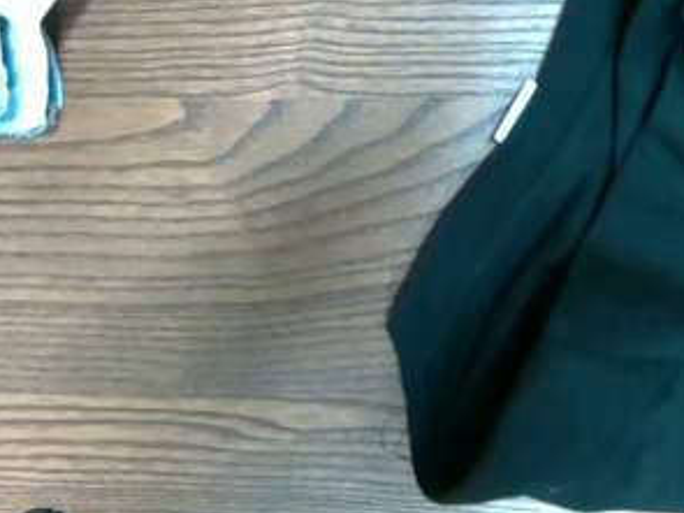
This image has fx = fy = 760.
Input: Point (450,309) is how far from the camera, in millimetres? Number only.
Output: 291
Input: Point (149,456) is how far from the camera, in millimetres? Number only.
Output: 328
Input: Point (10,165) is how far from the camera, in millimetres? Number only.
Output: 327
